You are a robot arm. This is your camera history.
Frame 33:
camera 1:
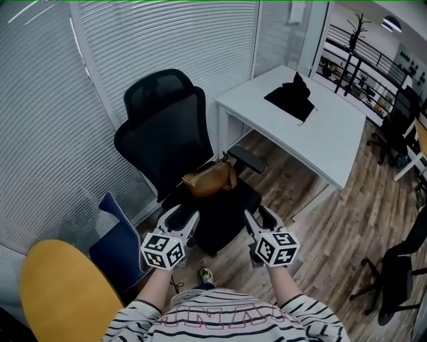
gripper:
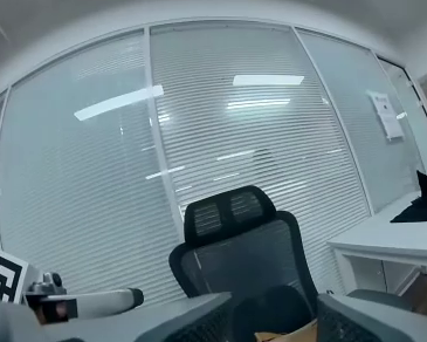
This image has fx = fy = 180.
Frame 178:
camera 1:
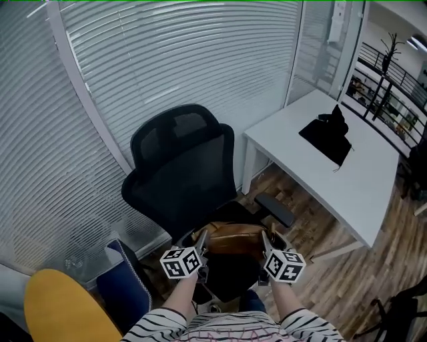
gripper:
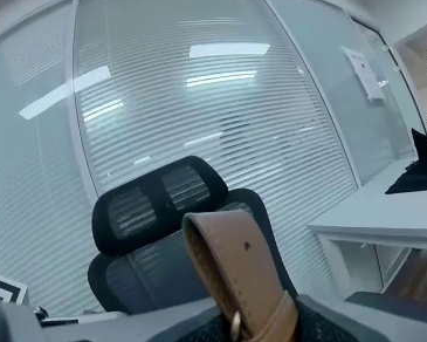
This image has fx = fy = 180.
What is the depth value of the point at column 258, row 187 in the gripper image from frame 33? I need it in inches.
It's roughly 32.0 in from the lens.
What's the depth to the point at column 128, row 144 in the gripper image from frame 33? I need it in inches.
33.3 in.
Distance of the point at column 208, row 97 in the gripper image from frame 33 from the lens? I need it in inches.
37.0 in from the camera.
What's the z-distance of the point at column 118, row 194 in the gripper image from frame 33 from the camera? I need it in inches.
30.6 in.
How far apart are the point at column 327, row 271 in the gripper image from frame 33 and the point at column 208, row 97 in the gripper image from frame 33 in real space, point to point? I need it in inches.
Just about 43.8 in.
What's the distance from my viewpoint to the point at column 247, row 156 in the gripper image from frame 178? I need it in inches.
Its depth is about 25.9 in.
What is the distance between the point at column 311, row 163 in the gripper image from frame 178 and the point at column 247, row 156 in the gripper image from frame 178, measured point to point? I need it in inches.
My estimate is 12.0 in.
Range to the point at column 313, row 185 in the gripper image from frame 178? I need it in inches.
The depth is 26.7 in.
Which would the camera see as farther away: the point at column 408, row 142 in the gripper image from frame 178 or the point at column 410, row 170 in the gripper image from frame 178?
I think the point at column 408, row 142 in the gripper image from frame 178.
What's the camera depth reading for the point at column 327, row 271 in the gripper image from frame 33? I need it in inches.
About 27.3 in.
